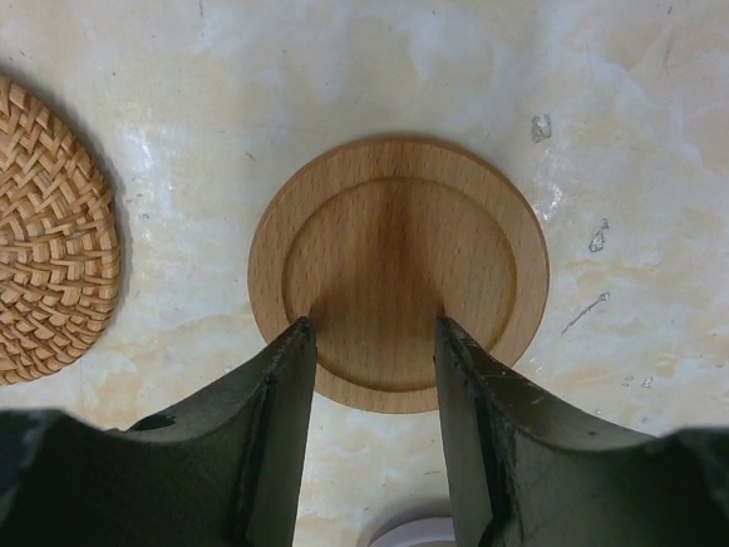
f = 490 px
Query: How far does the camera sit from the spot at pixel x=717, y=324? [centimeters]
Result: ~15.5 cm.
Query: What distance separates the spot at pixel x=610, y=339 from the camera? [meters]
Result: ~0.158 m.
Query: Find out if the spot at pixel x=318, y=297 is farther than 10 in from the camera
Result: No.
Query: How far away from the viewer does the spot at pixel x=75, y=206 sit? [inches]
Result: ~5.5 in.
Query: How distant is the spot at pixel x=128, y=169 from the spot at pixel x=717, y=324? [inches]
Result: ~7.4 in.
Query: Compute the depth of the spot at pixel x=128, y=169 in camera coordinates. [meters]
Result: ~0.141 m.
